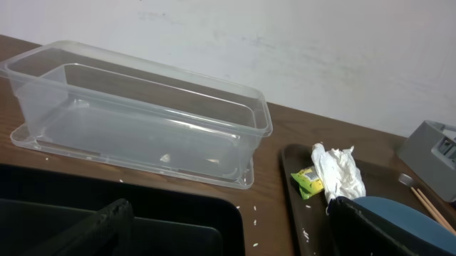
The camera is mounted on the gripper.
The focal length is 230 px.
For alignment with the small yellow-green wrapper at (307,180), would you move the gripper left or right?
Right, judging by the image.
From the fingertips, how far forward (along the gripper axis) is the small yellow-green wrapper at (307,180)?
Around 205 millimeters to go.
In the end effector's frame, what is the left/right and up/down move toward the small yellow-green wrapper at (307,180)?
You'd move 117 millimeters to the right and 150 millimeters down.
